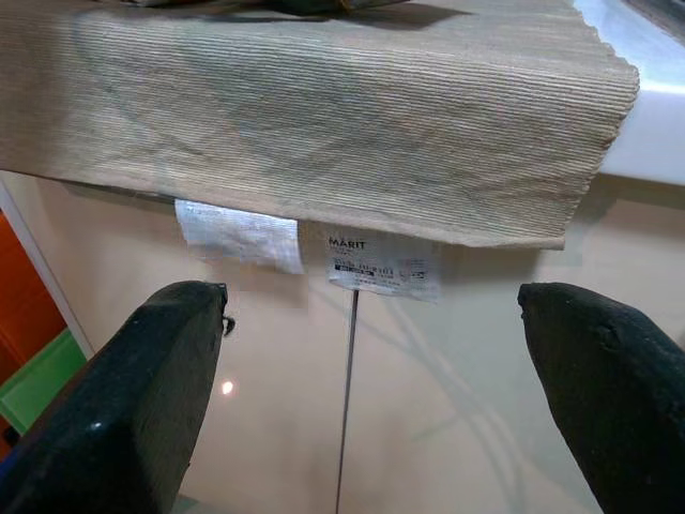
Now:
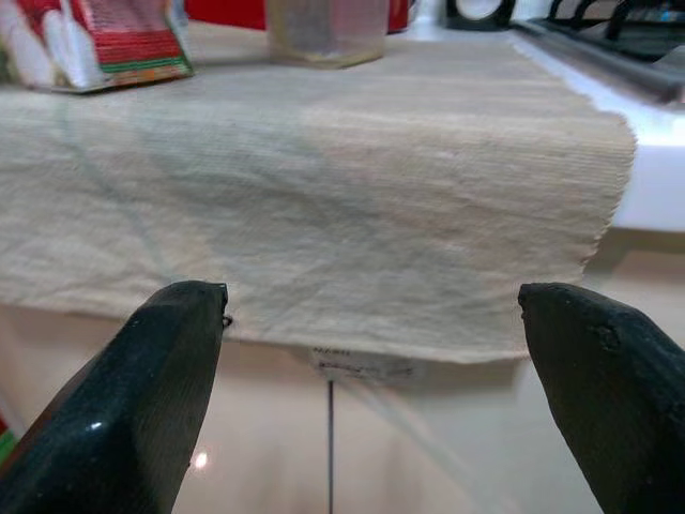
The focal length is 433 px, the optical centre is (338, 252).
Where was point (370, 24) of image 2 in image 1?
out of view
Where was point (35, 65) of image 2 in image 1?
out of view
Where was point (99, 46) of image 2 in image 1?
out of view
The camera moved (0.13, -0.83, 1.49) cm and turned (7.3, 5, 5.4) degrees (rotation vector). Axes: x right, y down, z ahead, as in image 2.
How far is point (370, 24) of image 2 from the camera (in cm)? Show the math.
Same point in image 1: out of view, so can't triangulate
Estimated depth ≈ 28.9 cm
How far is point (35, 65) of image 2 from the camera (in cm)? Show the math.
Same point in image 1: out of view, so can't triangulate
Estimated depth ≈ 19.0 cm
